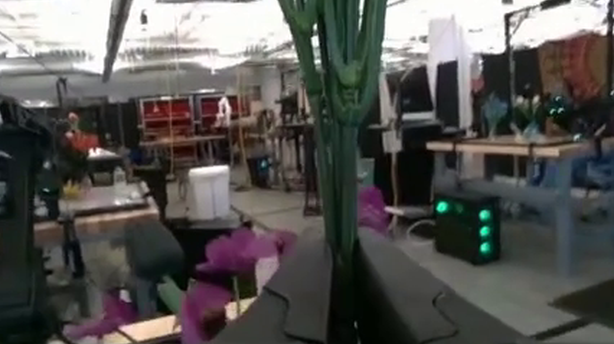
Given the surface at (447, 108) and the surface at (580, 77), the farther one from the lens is the surface at (447, 108).
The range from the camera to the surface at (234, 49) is 5.32 meters.
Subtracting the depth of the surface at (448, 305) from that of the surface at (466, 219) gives 3.28 meters.
